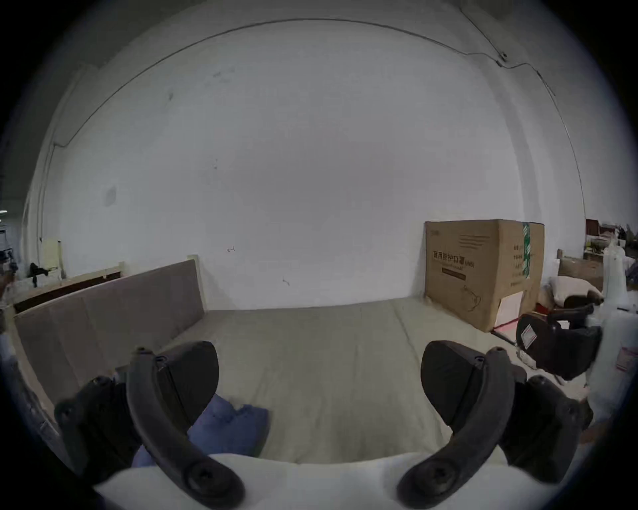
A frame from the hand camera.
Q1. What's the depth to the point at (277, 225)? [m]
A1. 1.083 m

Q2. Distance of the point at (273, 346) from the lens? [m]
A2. 0.713 m

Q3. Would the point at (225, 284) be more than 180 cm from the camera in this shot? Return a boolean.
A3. false

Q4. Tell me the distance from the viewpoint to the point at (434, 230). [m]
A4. 1.029 m

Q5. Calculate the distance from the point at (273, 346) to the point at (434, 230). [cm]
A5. 109.4 cm

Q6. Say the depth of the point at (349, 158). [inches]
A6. 40.8 in

